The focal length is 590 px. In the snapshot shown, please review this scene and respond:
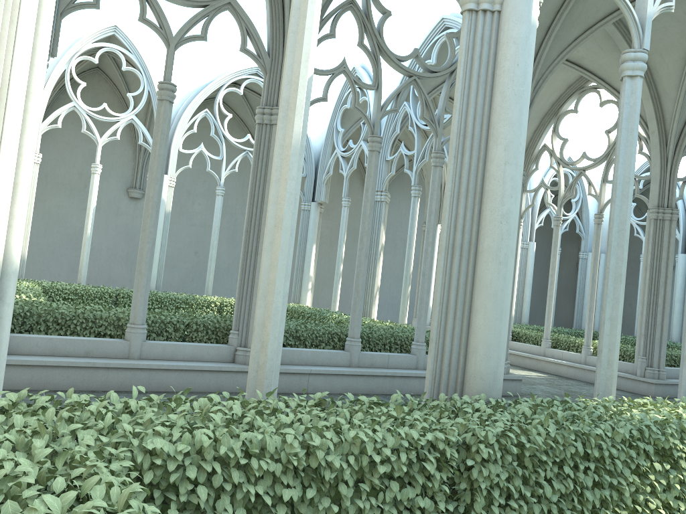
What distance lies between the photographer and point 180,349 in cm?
806

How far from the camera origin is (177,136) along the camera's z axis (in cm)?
1633

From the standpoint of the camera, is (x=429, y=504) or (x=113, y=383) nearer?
(x=429, y=504)

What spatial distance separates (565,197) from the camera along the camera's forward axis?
15687 mm

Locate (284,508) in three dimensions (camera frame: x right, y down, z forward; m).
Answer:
(-0.26, 1.14, 2.68)

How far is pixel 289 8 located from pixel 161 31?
1.86 meters

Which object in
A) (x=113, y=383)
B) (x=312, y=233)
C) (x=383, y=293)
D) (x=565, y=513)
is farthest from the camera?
(x=383, y=293)

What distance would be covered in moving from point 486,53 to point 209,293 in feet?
44.3

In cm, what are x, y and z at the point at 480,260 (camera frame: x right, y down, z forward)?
(102, 3, 440)

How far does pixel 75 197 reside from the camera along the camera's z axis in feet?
62.4

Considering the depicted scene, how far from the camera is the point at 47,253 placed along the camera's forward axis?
18.7 metres

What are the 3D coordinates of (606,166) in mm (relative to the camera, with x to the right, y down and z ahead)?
(6497, -2221, 14642)

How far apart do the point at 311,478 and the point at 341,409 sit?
0.69 m

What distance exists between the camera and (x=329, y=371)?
28.8 ft

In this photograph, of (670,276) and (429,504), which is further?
(670,276)

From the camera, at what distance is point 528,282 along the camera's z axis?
73.6ft

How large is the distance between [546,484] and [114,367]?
18.4 feet

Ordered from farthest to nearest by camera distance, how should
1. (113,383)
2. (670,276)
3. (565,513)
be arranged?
(670,276) → (113,383) → (565,513)

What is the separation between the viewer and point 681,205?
849 inches

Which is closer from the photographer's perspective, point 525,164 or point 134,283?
point 134,283

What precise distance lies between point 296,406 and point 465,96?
266 centimetres

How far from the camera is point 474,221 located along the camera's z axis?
447 cm

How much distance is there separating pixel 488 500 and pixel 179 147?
1480 cm
